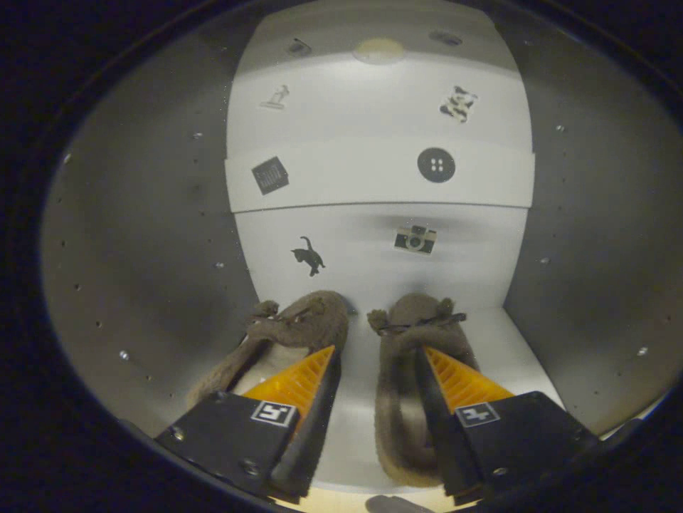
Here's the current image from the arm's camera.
<question>Tell me the distance from the camera to the spot at (305, 288). [cm]</question>
<answer>12.7 cm</answer>
<question>Tell me the distance from the camera to the spot at (346, 110). [cm]</question>
<answer>8.0 cm</answer>
<question>Tell me the distance from the camera to the spot at (359, 124). [cm]</question>
<answer>8.3 cm</answer>
<question>Tell me the distance from the camera to the spot at (340, 279). [cm]</question>
<answer>12.1 cm</answer>
<question>Tell me the distance from the camera to the spot at (325, 286). [cm]</question>
<answer>12.4 cm</answer>
<question>Tell me the distance from the camera to the spot at (460, 198). [cm]</question>
<answer>8.9 cm</answer>
